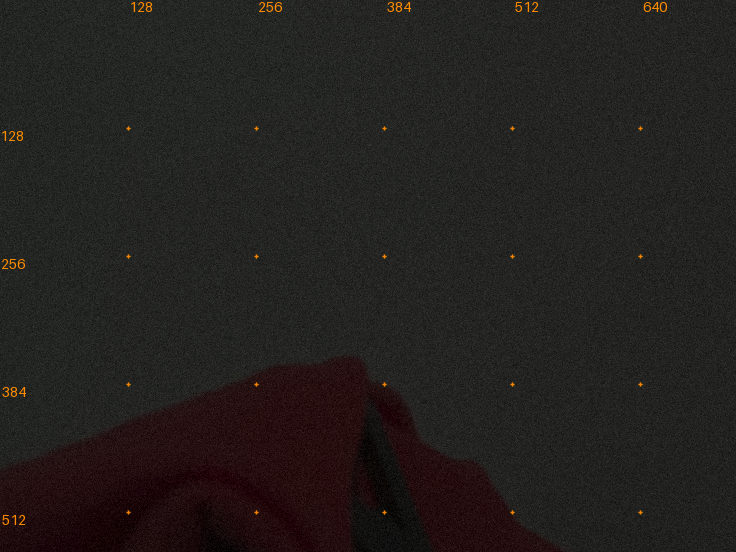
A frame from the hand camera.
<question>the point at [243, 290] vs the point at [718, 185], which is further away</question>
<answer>point at [718, 185]</answer>
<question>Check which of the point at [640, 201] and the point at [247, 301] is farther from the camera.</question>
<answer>point at [640, 201]</answer>
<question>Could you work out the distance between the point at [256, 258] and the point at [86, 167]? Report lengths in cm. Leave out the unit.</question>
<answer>12.5</answer>
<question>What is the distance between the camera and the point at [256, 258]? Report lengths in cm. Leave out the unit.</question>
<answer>50.8</answer>
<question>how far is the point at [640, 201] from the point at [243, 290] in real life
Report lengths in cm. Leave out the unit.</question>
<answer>41.8</answer>
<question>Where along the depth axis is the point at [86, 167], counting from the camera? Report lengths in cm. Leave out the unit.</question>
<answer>44.6</answer>
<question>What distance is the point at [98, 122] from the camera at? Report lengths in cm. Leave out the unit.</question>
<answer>44.8</answer>
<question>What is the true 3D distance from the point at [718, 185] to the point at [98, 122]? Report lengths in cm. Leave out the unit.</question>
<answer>62.5</answer>
